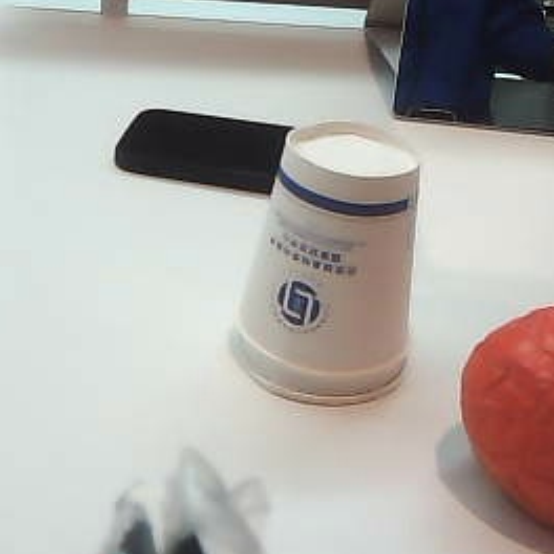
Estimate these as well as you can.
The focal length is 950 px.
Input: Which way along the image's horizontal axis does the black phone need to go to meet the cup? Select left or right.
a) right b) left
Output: a
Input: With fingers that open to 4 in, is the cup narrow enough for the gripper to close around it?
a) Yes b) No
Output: a
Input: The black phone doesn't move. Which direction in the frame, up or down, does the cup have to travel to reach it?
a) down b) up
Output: b
